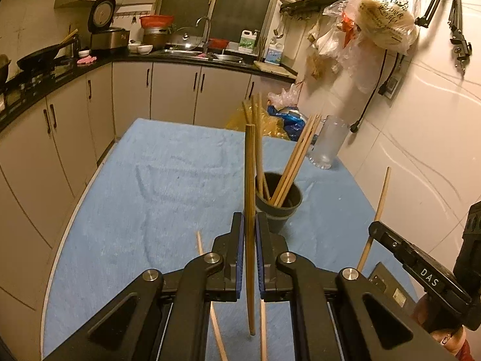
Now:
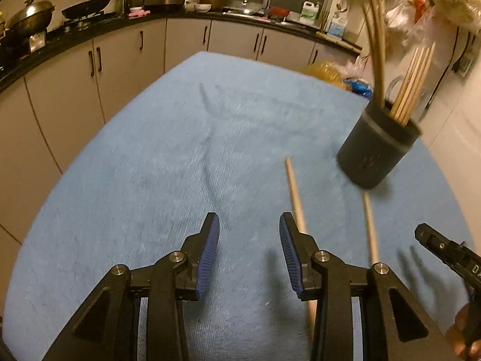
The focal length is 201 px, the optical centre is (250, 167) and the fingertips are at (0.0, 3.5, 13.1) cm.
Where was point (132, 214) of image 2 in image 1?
[110, 280]
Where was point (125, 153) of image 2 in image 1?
[94, 240]
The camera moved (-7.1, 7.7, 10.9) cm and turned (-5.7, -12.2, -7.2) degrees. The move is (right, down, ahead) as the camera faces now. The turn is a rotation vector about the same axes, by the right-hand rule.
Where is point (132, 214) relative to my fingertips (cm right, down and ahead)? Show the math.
Same point in image 1: (110, 280)
Lens distortion: too large to triangulate
Depth by eye ≈ 14.2 cm
Right of the camera ≈ -9.7 cm
Down from the camera ≈ 3.9 cm
Offset = (right, down, depth) - fingertips = (-9.7, 3.9, 14.2) - (0.0, 3.5, 13.1) = (-9.7, 0.4, 1.1) cm
Between the fingers? no
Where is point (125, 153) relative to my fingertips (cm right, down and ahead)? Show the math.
Same point in image 1: (94, 240)
Lens distortion: too large to triangulate
Depth by eye ≈ 18.3 cm
Right of the camera ≈ -13.3 cm
Down from the camera ≈ -1.5 cm
Offset = (right, down, depth) - fingertips = (-13.3, -1.5, 18.3) - (0.0, 3.5, 13.1) = (-13.3, -5.0, 5.2) cm
Between the fingers? no
